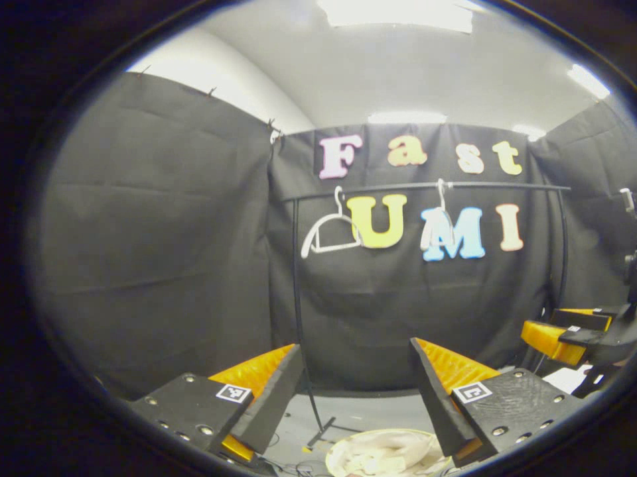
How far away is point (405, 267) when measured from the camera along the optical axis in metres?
1.12

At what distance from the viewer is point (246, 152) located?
1.28 meters

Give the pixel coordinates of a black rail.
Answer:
[420,185]

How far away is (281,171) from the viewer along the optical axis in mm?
1426

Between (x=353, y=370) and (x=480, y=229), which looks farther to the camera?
(x=353, y=370)

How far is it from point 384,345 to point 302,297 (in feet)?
2.04

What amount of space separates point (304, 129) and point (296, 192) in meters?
2.06

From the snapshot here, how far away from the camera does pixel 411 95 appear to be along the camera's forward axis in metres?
2.09

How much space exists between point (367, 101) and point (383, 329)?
3.17 m

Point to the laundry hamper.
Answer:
(344, 445)

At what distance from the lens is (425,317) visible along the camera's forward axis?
3.460 feet

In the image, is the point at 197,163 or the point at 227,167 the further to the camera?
the point at 227,167

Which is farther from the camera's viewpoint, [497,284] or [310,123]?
[310,123]

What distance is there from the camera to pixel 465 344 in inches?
38.08

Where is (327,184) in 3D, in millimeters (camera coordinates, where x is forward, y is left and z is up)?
(1347, -51, 401)

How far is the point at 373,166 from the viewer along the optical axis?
126.2 cm

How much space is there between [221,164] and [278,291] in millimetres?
958

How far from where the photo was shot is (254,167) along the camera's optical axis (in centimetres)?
135.0

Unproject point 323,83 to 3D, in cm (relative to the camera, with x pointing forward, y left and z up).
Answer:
(209.3, 5.5, 232.9)
